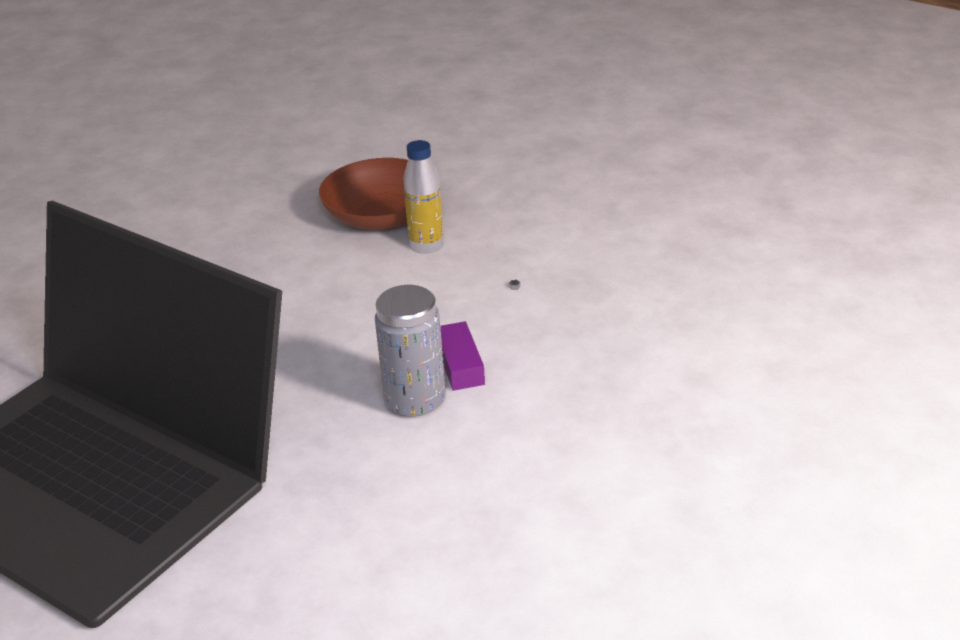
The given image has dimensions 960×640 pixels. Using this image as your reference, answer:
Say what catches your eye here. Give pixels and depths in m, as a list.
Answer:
- laptop (132,415): 1.457 m
- bowl (367,193): 1.849 m

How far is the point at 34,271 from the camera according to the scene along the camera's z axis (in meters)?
1.739

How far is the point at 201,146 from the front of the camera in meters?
2.006

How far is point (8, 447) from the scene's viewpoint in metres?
1.428

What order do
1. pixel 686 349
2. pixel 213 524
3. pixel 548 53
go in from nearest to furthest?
1. pixel 213 524
2. pixel 686 349
3. pixel 548 53

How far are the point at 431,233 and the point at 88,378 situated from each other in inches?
18.60

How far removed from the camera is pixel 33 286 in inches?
67.32

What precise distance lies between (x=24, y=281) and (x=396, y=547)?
71.6cm

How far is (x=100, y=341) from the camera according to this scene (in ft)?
4.790

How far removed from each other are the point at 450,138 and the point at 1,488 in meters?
0.882

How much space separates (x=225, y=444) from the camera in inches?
54.38

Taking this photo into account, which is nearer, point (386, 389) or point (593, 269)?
point (386, 389)

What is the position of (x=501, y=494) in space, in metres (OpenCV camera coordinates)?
(0.022, 0.177, 1.349)

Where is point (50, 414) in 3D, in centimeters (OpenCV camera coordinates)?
(-47.5, 10.4, 147.1)

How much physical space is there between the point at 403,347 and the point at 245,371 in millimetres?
167

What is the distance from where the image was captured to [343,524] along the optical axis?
132.5cm

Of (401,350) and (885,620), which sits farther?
(401,350)

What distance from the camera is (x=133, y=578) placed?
1.262m
